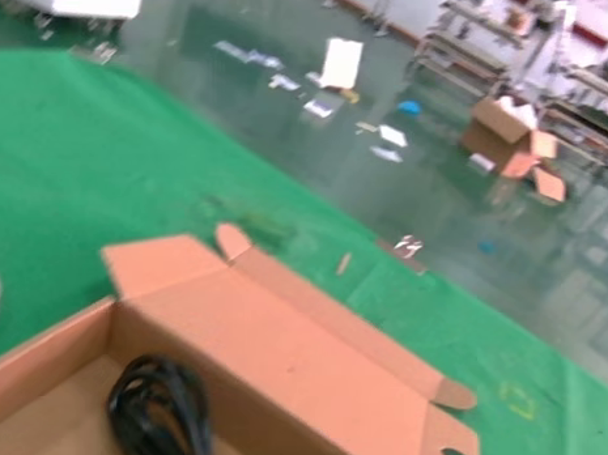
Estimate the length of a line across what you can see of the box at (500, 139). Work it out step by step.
Actual size ≈ 63.0 cm
Edges: (471, 122), (538, 161)
Size in pixels = sqrt((538 - 471)^2 + (161 - 122)^2) = 78 px
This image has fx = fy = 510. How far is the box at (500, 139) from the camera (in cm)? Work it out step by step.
Distance = focal length * actual size / size in pixels = 510 * 63.0 / 78 = 411.9 cm
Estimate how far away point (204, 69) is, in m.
3.313
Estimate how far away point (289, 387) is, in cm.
35.7
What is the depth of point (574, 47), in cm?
593.8
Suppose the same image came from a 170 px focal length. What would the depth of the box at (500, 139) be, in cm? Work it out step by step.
Distance = focal length * actual size / size in pixels = 170 * 63.0 / 78 = 137.3 cm
